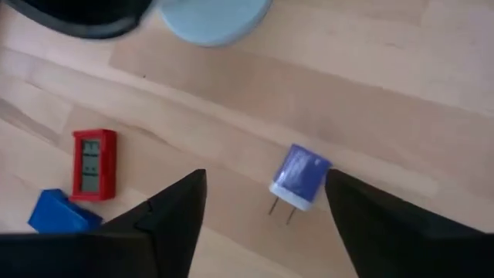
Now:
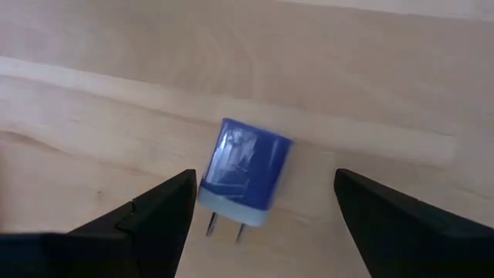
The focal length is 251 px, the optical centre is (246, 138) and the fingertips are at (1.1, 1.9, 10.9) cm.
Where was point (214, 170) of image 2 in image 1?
[283, 172]
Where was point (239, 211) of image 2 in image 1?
[294, 199]
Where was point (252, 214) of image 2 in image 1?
[302, 202]
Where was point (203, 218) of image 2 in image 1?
[269, 201]
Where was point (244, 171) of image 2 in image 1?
[301, 176]
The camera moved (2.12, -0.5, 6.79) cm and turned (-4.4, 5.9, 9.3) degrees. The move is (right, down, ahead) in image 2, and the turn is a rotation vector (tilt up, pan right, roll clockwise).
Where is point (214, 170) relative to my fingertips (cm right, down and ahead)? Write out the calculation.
Same point in image 1: (283, 172)
Lens distortion: small
Corrected for the turn = (283, 172) rotated by (4.4, -5.9, -9.3) degrees = (260, 148)
Disparity in x = 260 - 214 = 46 px
Pixels from centre = 260 - 246 = 14 px
Depth = (focal length * move right - pixels from centre * move ahead) / disparity = (251 * 2.12 - 14 * 6.79) / 46 = (532.12 - 95.06) / 46 = 437.06 / 46 = 9.5 cm
Right of the camera = (x - centre x) * depth / focal length = (214 - 246) * 9.5 / 251 = -1.2 cm
Down from the camera = (y - centre y) * depth / focal length = (170 - 138) * 9.5 / 251 = 1.2 cm
From the fingertips = (right, down, depth) - fingertips = (-1.2, 1.2, 9.5) - (1.1, 1.9, 10.9) = (-2.3, -0.7, -1.4) cm
Is that point where the fingertips would close? maybe
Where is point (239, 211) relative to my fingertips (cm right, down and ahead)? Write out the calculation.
Same point in image 1: (294, 199)
Lens distortion: small
Corrected for the turn = (294, 199) rotated by (4.4, -5.9, -9.3) degrees = (275, 172)
Disparity in y = 172 - 211 = -39 px
Pixels from centre = 172 - 138 = 34 px
Depth = (focal length * move down - pixels from centre * move ahead) / disparity = (251 * (-0.5) - 34 * 6.79) / (-39) = (-125.5 - 230.86) / (-39) = -356.36 / (-39) = 9.1 cm
Right of the camera = (x - centre x) * depth / focal length = (239 - 246) * 9.1 / 251 = -0.3 cm
Down from the camera = (y - centre y) * depth / focal length = (211 - 138) * 9.1 / 251 = 2.6 cm
From the fingertips = (right, down, depth) - fingertips = (-0.3, 2.6, 9.1) - (1.1, 1.9, 10.9) = (-1.4, 0.7, -1.8) cm
Is that point where the fingertips would close? yes
